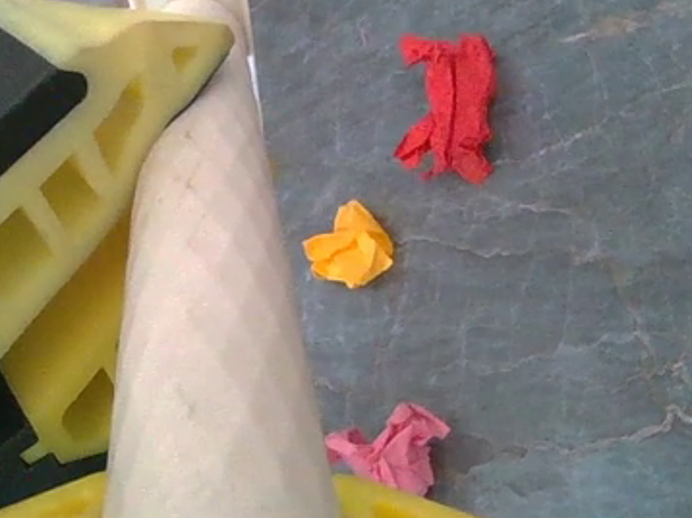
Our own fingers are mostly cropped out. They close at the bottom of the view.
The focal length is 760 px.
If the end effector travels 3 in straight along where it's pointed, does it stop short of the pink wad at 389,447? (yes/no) yes
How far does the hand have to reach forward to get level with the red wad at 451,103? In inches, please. 10.1 in
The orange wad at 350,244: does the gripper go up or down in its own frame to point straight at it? down
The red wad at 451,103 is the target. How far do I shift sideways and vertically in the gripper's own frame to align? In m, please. 0.092 m to the right / 0.024 m down
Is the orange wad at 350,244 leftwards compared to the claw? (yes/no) no
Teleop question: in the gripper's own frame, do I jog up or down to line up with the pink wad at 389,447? down
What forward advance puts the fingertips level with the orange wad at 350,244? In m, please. 0.263 m
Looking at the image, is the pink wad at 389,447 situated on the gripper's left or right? right
